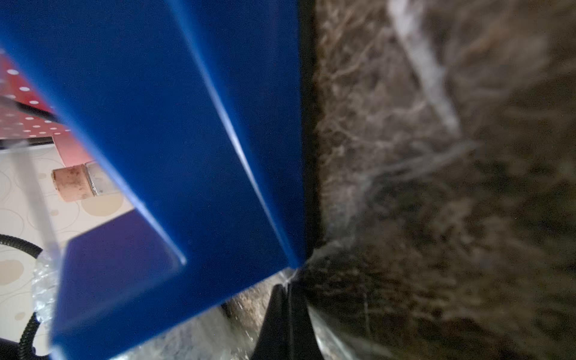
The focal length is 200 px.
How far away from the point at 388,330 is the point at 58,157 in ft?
3.185

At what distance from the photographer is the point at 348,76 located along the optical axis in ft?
0.170

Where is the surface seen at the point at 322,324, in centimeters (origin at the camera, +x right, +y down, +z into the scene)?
(1.5, 5.9, 8.8)

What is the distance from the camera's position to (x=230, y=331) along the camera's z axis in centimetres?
19.9

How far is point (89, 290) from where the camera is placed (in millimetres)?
46

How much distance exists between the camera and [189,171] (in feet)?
0.142

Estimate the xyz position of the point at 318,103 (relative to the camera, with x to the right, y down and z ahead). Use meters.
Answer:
(0.010, -0.021, 0.060)

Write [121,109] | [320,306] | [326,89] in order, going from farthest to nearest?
[320,306] → [326,89] → [121,109]

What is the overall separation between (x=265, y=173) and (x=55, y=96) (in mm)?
39

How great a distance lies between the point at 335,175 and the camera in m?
0.063

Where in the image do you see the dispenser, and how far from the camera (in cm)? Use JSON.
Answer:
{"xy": [187, 124], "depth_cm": 4.1}

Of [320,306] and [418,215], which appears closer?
[418,215]

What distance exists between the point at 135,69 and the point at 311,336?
3.09 inches

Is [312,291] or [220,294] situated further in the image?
[312,291]

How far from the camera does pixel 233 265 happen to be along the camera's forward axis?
55 millimetres

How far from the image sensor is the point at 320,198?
70 millimetres

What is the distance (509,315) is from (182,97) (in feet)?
0.250

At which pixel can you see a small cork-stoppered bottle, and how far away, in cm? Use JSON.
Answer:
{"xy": [74, 186], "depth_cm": 29.4}

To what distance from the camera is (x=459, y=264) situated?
0.044m
